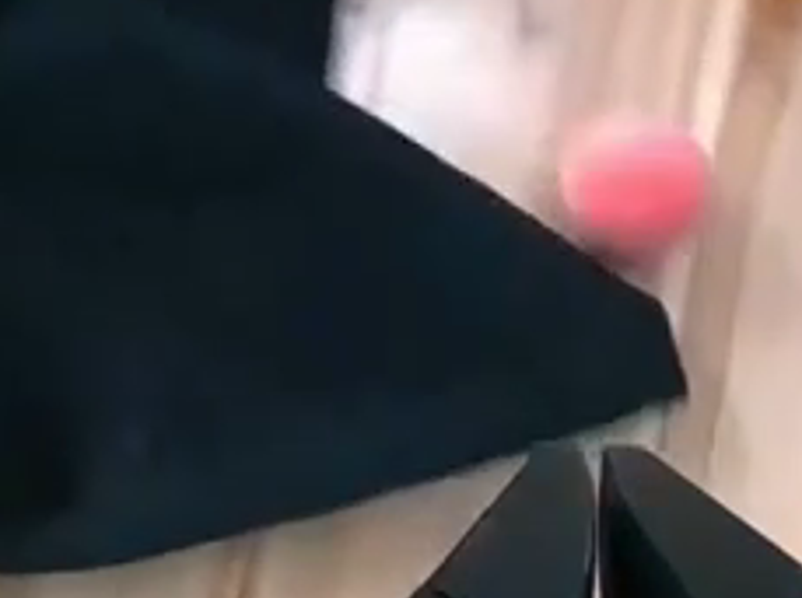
Is the small pink ball small enough across to fit a 0.7 inches opening? Return a boolean.
Answer: False
I'd like the distance from the camera to the small pink ball.
Answer: Along the camera's viewing axis, the small pink ball is 9.8 inches out.
